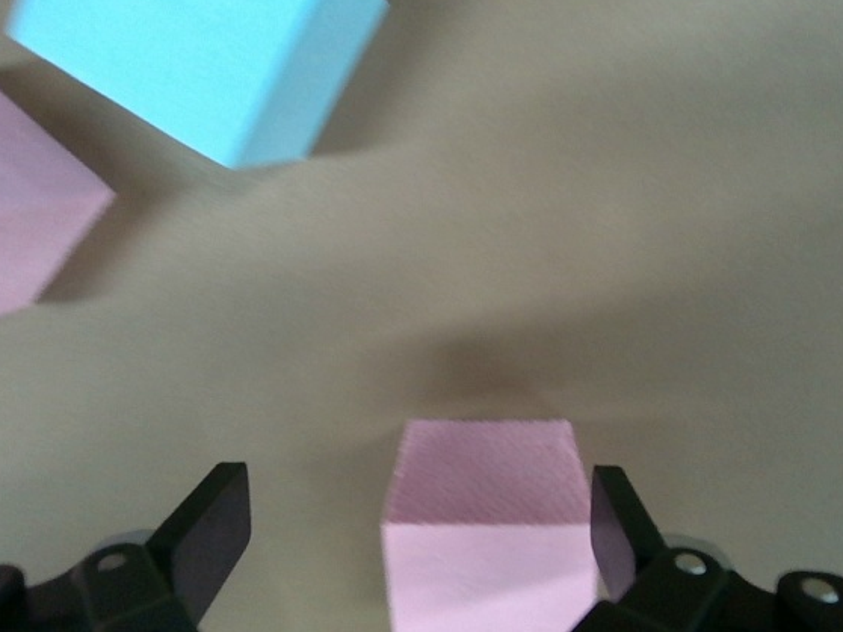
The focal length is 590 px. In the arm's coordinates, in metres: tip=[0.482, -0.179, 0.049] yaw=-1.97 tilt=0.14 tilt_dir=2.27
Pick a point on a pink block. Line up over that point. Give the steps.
Pink block: at (487, 508)
Where the gripper would land: (428, 459)
Gap right in the picture ≈ 0.018 m
Gap up in the picture ≈ -0.004 m
Picture right, in the arm's axes = (cos(yaw), sin(yaw)) = (cos(-1.97), sin(-1.97)) = (-0.389, -0.921)
Picture up, in the arm's axes = (-sin(yaw), cos(yaw)) = (0.921, -0.389)
Move = gap right × picture right + gap up × picture up = 0.018 × (-0.389, -0.921) + (-0.004) × (0.921, -0.389) = (-0.011, -0.015) m
Target = tip + move = (0.482, -0.179) + (-0.011, -0.015) = (0.471, -0.194) m
Length of the move = √((-0.011)² + (-0.015)²) = 0.019 m
Lined up to begin with (within 0.02 m)? 0.019 < 0.02, so yes
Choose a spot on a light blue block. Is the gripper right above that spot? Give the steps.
Light blue block: at (225, 21)
Where the gripper would land: (428, 459)
Gap right in the picture ≈ -0.040 m
Gap up in the picture ≈ 0.125 m
Picture right, in the arm's axes = (cos(yaw), sin(yaw)) = (cos(-1.97), sin(-1.97)) = (-0.389, -0.921)
Picture up, in the arm's axes = (-sin(yaw), cos(yaw)) = (0.921, -0.389)
Move = gap right × picture right + gap up × picture up = -0.040 × (-0.389, -0.921) + 0.125 × (0.921, -0.389) = (0.131, -0.012) m
Target = tip + move = (0.482, -0.179) + (0.131, -0.012) = (0.613, -0.191) m
Length of the move = √(0.131² + (-0.012)²) = 0.132 m
Lined up (within 0.02 m)? 0.132 ≥ 0.02, so no
